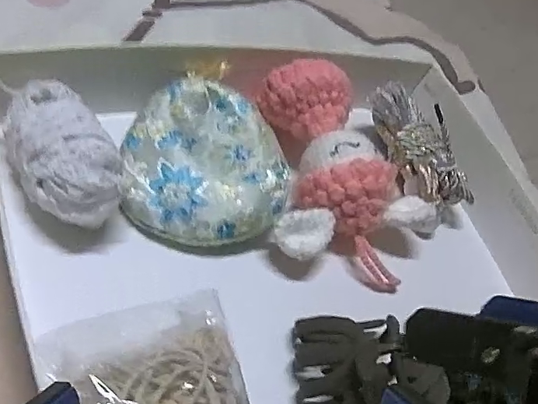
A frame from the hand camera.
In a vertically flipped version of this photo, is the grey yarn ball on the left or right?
Left.
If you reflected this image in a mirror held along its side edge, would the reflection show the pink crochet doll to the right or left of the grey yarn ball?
Left.
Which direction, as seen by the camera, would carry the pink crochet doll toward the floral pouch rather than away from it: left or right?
Left.
